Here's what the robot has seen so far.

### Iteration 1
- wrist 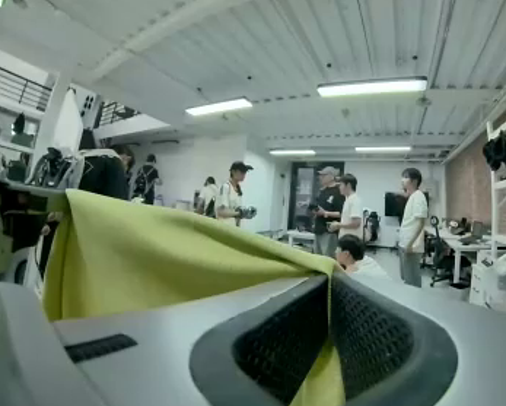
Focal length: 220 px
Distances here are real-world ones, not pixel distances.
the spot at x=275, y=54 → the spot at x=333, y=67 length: 2.3 feet
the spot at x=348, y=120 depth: 12.0 feet
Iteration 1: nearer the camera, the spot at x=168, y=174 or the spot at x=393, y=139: the spot at x=393, y=139

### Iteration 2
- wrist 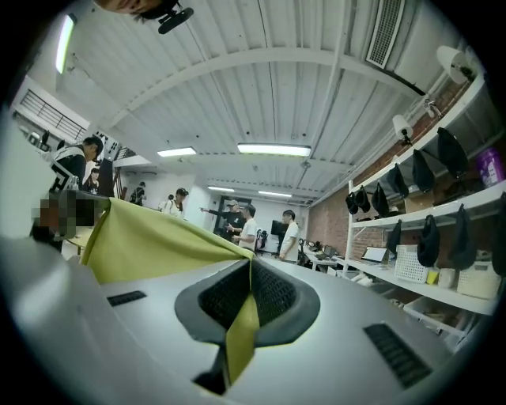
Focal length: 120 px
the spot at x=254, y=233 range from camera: 5.7 feet
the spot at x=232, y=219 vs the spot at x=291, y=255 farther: the spot at x=232, y=219
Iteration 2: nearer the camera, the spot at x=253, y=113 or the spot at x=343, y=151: the spot at x=253, y=113
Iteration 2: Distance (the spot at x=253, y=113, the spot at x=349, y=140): 5.5 feet
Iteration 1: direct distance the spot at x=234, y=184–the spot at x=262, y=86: 5.0 feet
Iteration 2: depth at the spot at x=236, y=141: 7.7 feet
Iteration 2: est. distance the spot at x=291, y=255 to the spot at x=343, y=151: 7.1 feet
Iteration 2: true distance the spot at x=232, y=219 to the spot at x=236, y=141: 5.3 feet
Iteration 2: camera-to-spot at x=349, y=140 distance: 5.3 feet
